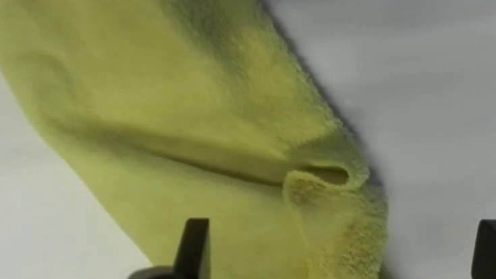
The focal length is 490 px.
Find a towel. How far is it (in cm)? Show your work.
Position in the image: (169, 97)
Opposite edges: (97, 198), (298, 64)
Size in the image = √((298 - 97)² + (198 - 64)²) = 242 px
Actual size ≈ 13.2 cm
Distance = focal length · actual size / size in the image = 490 · 13.2 / 242 = 26.7 cm
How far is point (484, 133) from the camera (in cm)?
26.2
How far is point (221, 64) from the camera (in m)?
0.25
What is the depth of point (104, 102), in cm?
26.0
